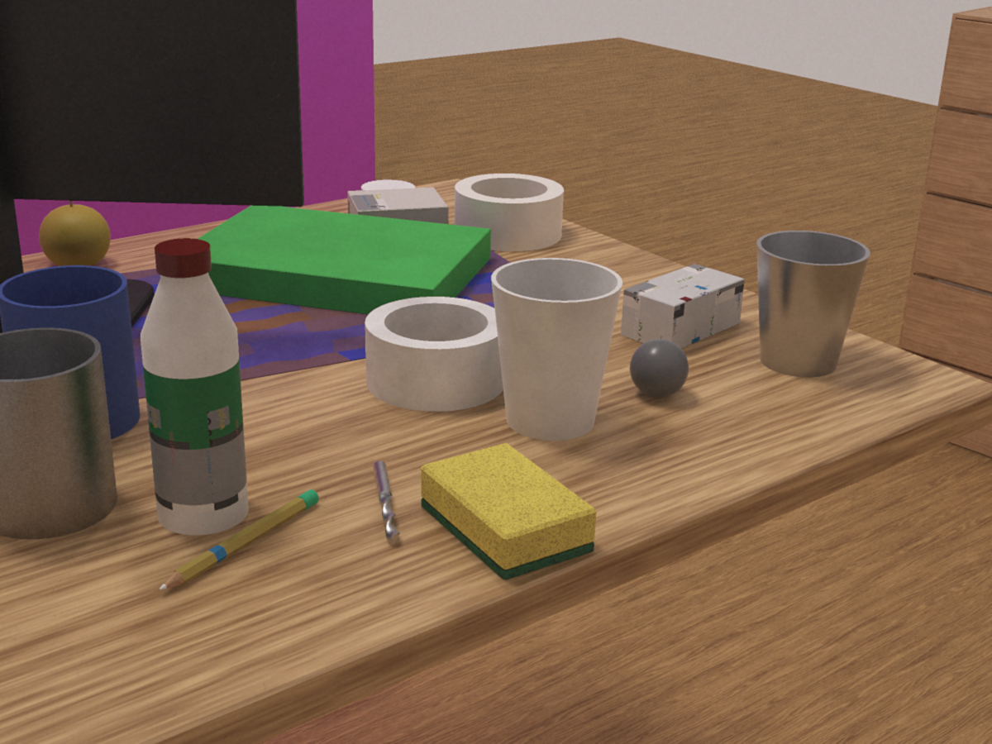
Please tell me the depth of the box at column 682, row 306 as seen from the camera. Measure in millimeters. 1005 mm from the camera.
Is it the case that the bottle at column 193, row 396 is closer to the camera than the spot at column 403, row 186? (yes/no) Yes.
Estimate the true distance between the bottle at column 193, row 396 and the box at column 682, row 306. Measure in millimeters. Approximately 435 mm.
